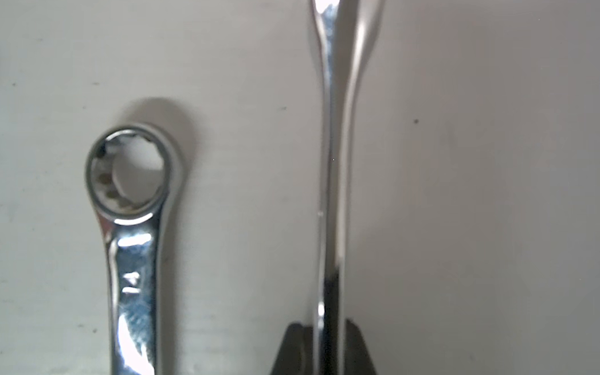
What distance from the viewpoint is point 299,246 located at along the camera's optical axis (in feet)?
0.35

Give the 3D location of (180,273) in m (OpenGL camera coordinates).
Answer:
(-0.032, -0.021, -0.110)

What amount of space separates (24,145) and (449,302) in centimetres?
12.0

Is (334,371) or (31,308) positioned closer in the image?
(334,371)

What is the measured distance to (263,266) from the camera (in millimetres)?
108

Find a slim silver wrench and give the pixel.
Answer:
(336, 80)

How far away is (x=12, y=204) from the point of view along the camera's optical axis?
0.11 m

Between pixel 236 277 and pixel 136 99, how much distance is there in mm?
52

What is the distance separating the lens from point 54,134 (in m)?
0.10

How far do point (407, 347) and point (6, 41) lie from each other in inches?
5.17

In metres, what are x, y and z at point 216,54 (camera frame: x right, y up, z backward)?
(-0.022, 0.032, -0.097)

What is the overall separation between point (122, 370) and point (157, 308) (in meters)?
0.02

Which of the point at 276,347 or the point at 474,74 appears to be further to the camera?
the point at 276,347

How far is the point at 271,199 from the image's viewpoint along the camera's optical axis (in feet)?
0.34

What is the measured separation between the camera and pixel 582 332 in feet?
0.33

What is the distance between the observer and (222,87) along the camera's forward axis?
9.8cm

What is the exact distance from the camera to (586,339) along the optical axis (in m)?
0.10
